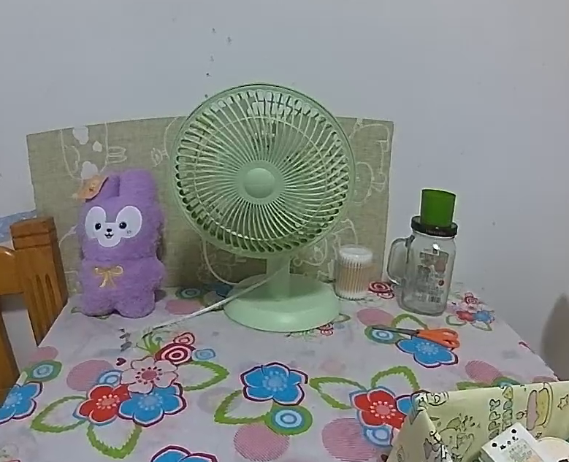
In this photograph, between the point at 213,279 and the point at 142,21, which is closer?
the point at 142,21

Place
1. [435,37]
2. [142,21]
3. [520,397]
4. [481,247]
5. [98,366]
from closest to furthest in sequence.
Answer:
1. [520,397]
2. [98,366]
3. [142,21]
4. [435,37]
5. [481,247]

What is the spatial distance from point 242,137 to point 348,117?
11.19 inches

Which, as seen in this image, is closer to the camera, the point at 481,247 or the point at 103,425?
the point at 103,425

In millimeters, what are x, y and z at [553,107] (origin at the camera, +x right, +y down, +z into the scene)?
(535, -282, 769)

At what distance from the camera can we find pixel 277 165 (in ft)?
1.65

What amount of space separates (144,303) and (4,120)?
0.39 metres

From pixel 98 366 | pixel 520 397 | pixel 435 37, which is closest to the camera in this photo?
pixel 520 397

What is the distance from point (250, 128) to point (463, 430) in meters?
0.37

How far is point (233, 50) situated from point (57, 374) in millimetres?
536

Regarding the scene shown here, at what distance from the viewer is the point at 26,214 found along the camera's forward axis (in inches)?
26.59

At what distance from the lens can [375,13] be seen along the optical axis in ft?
2.24

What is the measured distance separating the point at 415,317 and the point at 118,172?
51.4cm

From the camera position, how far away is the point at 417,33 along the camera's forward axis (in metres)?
0.70

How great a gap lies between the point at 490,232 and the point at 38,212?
82.1 centimetres

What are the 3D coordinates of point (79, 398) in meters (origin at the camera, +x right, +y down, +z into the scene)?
(-0.230, 0.181, 0.441)

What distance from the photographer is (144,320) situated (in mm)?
628

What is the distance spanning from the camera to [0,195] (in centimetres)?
65.8

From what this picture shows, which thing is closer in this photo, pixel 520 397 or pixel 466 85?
pixel 520 397

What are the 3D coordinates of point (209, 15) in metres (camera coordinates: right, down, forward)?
(-0.103, -0.347, 0.648)

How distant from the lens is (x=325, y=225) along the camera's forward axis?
21.79 inches

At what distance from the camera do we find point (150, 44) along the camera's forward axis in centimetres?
64.5

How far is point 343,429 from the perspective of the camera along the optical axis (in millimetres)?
411
